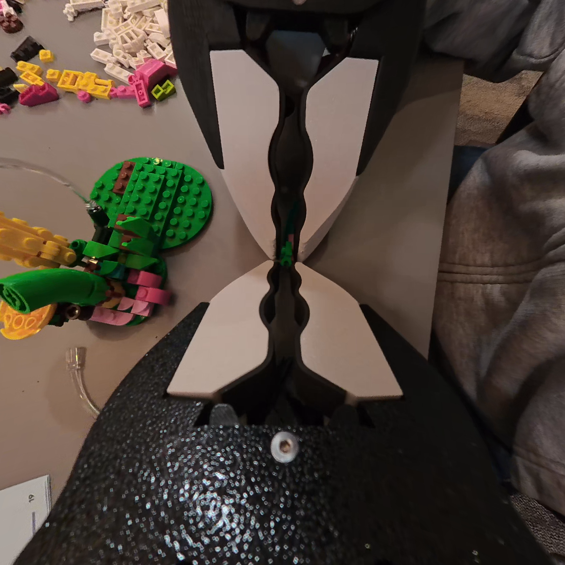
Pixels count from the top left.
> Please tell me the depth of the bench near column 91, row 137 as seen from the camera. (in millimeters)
roughly 171 millimeters
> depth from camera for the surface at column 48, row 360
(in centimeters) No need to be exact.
roughly 13 centimeters
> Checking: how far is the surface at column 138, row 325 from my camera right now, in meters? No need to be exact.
roughly 0.14 meters
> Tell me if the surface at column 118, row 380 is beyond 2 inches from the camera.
yes
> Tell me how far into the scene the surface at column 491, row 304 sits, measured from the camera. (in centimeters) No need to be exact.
roughly 18 centimeters
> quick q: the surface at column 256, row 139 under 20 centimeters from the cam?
yes
